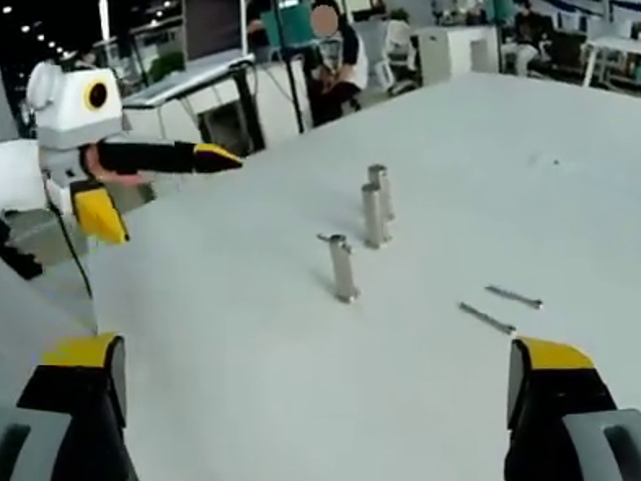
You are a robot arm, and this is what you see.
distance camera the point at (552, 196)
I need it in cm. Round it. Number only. 35
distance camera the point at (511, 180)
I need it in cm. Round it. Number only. 40
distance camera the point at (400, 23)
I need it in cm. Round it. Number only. 301
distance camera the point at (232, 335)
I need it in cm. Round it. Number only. 29
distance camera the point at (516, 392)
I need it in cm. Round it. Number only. 8
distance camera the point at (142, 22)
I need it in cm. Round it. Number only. 379
